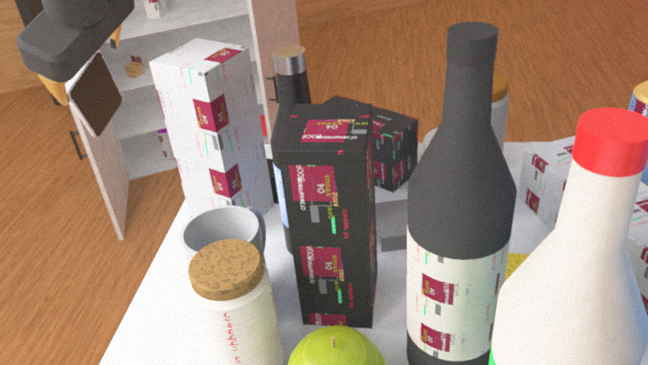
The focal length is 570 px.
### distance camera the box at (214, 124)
58.2 cm

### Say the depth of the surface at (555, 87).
263.8 cm

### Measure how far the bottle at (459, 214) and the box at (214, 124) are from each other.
29.8 cm

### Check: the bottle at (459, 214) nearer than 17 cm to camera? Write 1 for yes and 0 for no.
0

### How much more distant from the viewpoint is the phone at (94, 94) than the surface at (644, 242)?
19.3 cm

